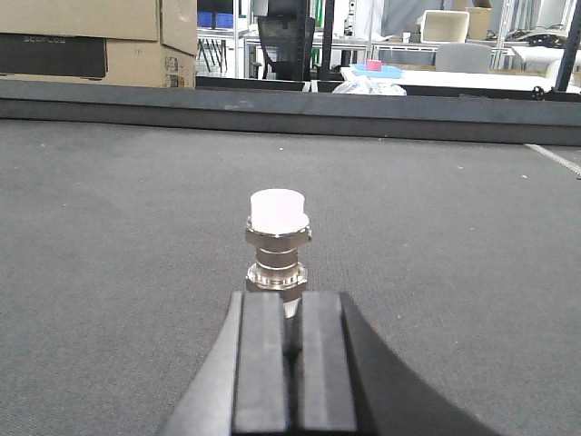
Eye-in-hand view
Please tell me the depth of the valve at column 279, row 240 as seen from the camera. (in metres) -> approximately 0.257 metres
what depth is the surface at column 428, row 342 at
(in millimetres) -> approximately 325 millimetres
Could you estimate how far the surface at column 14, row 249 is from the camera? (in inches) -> approximately 17.0 inches
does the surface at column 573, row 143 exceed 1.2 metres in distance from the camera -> no
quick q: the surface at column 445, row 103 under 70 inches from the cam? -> yes
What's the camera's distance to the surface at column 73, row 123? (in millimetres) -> approximately 882 millimetres
